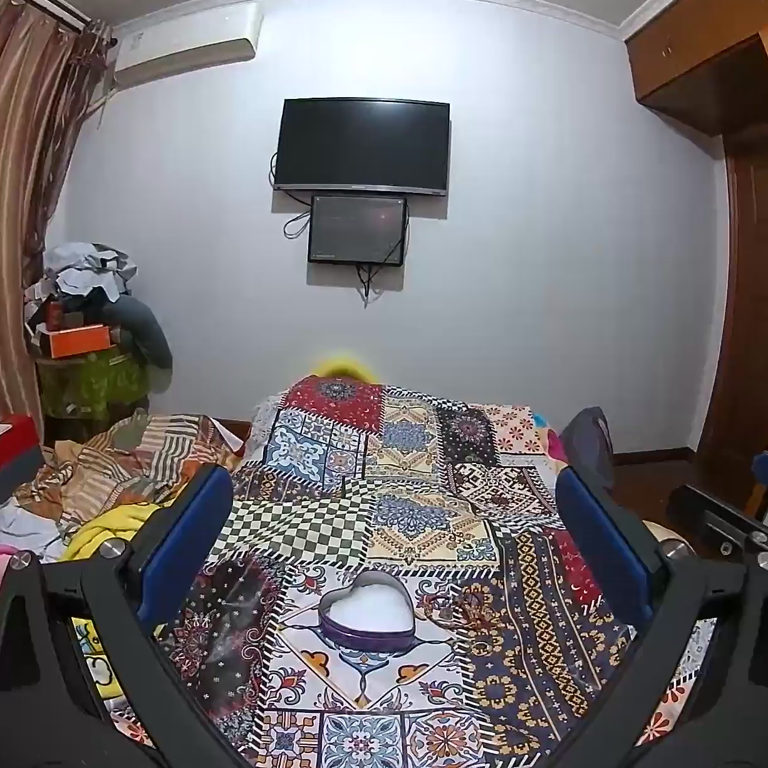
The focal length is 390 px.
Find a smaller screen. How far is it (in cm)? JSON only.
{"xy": [358, 230], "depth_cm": 152.0}
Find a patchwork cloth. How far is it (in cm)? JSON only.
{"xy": [430, 518], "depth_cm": 51.7}
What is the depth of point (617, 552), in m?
0.072
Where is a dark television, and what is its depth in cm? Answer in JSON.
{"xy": [363, 146], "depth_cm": 144.6}
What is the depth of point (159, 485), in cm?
82.3
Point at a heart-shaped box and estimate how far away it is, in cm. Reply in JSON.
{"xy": [368, 609], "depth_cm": 34.6}
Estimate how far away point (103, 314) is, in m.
1.280
